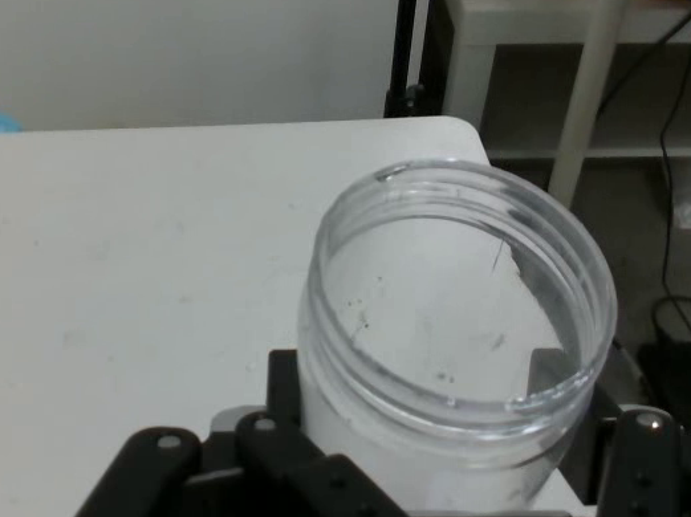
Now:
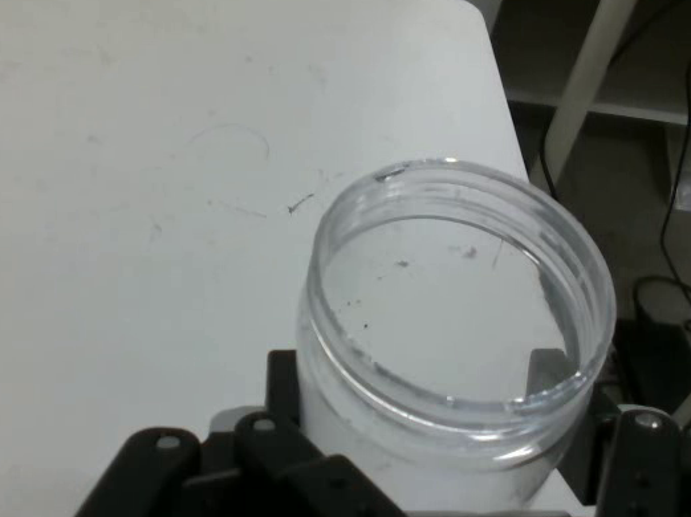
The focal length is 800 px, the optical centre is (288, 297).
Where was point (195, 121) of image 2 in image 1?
[258, 267]
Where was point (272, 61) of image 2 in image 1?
[310, 202]
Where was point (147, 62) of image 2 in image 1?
[211, 220]
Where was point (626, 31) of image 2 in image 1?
[608, 84]
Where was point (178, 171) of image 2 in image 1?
[253, 314]
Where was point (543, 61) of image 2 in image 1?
[536, 116]
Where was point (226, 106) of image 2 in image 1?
[280, 250]
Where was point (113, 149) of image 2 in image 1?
[199, 302]
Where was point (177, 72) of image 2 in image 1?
[236, 225]
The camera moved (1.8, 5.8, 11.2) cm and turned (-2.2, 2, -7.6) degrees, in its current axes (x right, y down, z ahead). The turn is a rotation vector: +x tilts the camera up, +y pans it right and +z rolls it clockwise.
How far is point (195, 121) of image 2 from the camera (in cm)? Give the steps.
Match in image 1: (258, 267)
Lens distortion: small
Without the rotation = (258, 267) rotated by (2.2, -2, 7.6) degrees = (236, 231)
Disparity in y = 231 - 121 = 110 px
Pixels from centre = 231 - 297 = -66 px
Depth = (focal length * move down - pixels from centre * move ahead) / disparity = (800 * 5.8 - (-66) * 11.2) / 110 = (4640 - (-739.2)) / 110 = 5379.2 / 110 = 48.9 cm
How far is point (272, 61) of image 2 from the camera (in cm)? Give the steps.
Match in image 1: (310, 202)
Lens distortion: small
Without the rotation = (310, 202) rotated by (2.2, -2, 7.6) degrees = (297, 173)
Disparity in y = 173 - 61 = 112 px
Pixels from centre = 173 - 297 = -124 px
Depth = (focal length * move down - pixels from centre * move ahead) / disparity = (800 * 5.8 - (-124) * 11.2) / 112 = (4640 - (-1388.8)) / 112 = 6028.8 / 112 = 53.8 cm
